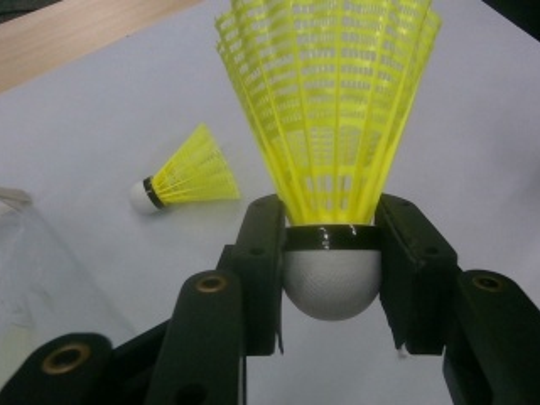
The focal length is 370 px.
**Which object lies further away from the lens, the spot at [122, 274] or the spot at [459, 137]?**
The spot at [459, 137]

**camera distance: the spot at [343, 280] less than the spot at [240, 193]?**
Yes

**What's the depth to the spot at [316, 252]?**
Approximately 3.4 inches

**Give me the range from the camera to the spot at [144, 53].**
Approximately 14.4 inches

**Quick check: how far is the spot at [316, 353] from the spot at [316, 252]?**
Approximately 8.4 inches

